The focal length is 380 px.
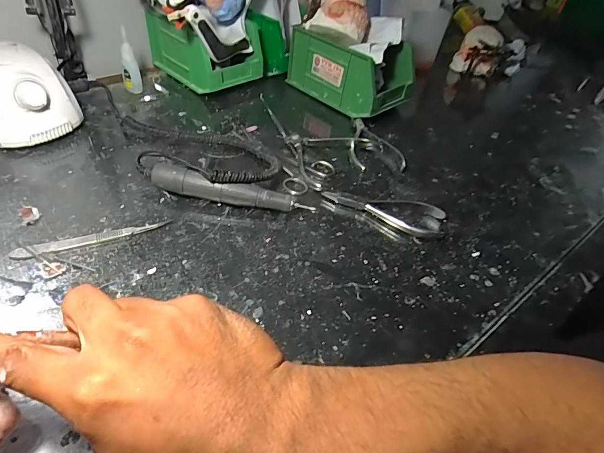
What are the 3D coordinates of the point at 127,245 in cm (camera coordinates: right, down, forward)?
(-15.8, 1.8, 33.1)

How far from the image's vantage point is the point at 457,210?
16.88 inches

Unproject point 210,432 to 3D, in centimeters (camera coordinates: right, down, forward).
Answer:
(-3.9, 8.6, 15.6)

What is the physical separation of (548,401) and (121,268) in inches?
11.96

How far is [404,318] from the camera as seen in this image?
0.32 metres

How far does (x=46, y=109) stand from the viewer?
0.40 m

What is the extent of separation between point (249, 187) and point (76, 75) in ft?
1.14

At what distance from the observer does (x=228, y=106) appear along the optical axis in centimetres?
55.0

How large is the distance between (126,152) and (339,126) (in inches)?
11.82

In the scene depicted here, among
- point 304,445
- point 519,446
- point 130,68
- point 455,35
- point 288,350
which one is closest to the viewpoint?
point 304,445

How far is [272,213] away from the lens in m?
0.39

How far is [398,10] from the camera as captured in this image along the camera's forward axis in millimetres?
695

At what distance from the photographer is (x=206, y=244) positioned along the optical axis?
347 millimetres

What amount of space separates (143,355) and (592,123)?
73.9 cm

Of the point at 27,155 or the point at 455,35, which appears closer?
the point at 27,155

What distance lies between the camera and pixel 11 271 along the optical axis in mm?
293

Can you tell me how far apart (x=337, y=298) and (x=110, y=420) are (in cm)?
21.1

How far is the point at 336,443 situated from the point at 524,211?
0.37 metres

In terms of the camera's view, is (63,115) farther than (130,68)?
No

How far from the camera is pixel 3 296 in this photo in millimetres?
276

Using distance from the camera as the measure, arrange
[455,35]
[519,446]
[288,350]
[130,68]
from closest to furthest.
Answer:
[519,446] < [288,350] < [130,68] < [455,35]

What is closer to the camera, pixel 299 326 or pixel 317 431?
pixel 317 431

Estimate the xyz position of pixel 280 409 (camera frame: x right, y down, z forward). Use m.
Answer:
(-0.010, 0.084, 0.175)
